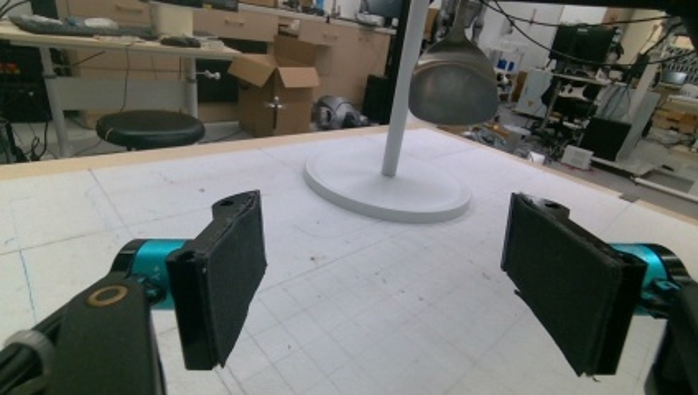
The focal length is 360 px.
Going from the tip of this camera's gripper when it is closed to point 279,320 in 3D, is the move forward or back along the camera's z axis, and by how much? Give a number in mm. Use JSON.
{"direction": "forward", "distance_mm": 108}

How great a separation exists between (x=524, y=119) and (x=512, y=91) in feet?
2.725

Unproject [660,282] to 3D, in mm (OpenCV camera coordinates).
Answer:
(63, 17, 71)

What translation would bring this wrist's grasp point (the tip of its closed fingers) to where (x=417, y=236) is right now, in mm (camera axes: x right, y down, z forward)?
(56, 32, 229)

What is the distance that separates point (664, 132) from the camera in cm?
386.1

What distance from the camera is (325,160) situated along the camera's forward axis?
0.458 m

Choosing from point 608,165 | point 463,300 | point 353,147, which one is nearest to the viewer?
point 463,300

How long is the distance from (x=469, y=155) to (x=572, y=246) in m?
0.600

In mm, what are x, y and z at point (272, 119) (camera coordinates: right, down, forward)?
(-443, -455, 2112)

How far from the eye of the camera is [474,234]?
14.27 inches

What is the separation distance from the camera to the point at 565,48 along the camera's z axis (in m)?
3.503

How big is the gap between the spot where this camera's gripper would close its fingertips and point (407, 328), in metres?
0.144

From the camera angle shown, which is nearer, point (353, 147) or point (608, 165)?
point (353, 147)

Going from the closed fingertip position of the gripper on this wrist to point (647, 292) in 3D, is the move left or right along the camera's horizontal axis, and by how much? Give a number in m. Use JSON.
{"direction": "right", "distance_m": 0.050}

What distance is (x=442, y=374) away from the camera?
20.1 cm

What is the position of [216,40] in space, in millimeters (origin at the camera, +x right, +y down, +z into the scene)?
(-575, -685, 1559)

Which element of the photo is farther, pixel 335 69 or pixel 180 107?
pixel 335 69

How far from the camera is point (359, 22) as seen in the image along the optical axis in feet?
10.154

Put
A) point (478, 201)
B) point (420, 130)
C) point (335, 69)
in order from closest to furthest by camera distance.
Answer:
point (478, 201), point (420, 130), point (335, 69)

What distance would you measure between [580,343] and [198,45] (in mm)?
1643

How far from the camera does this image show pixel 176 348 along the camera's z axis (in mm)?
191

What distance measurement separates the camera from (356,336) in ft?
0.714

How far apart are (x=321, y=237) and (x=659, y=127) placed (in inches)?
197.43

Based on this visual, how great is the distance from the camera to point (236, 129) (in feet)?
7.799

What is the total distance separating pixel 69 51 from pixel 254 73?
2.840ft

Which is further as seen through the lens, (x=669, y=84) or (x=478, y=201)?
(x=669, y=84)

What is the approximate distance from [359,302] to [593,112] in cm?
436.0
